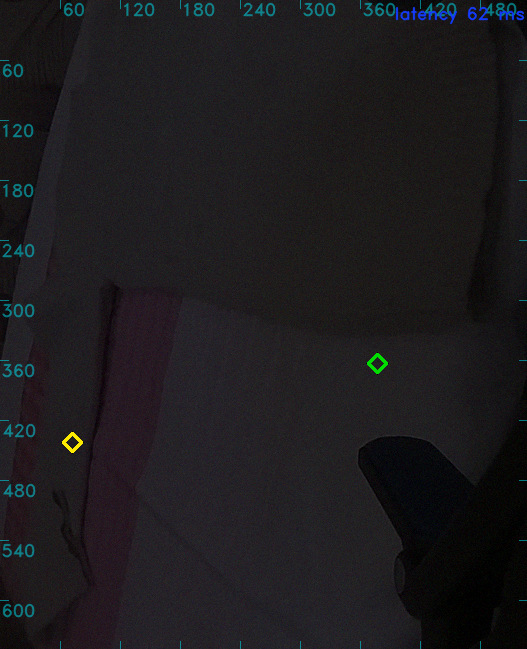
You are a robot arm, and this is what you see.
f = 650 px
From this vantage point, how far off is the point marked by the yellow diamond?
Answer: around 47.1 cm
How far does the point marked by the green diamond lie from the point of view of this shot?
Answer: around 22.6 cm
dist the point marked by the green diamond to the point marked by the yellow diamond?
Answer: around 31.5 cm
